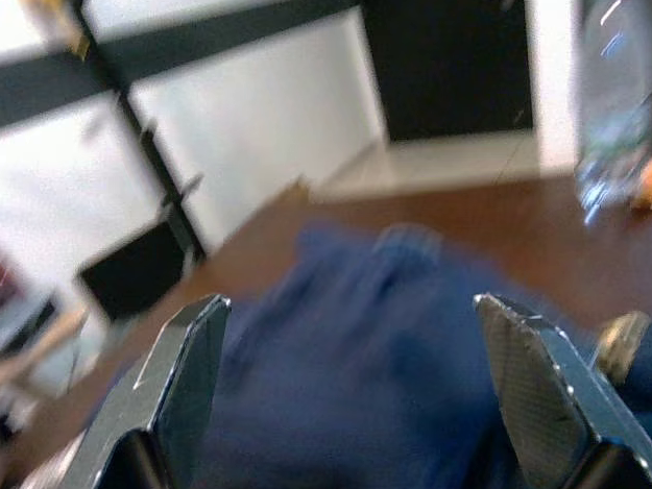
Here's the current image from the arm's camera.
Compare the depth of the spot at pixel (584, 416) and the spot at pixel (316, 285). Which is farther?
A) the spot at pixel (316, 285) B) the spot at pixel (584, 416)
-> A
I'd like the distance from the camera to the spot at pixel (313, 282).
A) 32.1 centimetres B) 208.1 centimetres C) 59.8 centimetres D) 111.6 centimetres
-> A
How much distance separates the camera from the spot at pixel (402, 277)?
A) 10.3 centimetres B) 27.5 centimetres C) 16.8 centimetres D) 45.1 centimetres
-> B
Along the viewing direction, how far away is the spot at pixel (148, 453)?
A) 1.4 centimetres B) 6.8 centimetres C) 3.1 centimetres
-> B
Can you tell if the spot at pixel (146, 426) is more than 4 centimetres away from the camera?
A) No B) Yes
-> B
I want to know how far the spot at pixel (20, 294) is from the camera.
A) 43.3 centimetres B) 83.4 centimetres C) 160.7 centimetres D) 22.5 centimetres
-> B
